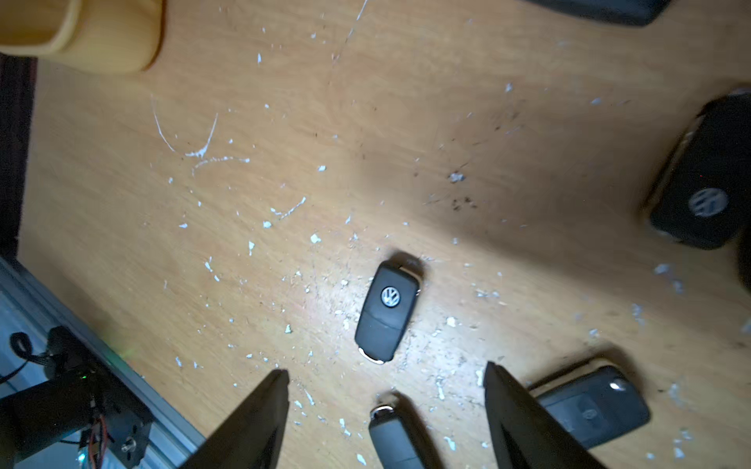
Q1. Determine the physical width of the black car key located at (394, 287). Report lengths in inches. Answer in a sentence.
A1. The real width of the black car key located at (394, 287) is roughly 1.3 inches.

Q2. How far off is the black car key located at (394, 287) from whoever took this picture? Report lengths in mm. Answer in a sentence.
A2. Along the camera's viewing axis, the black car key located at (394, 287) is 175 millimeters out.

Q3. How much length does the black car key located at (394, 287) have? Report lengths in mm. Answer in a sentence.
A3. The longest measurement of the black car key located at (394, 287) is around 70 millimeters.

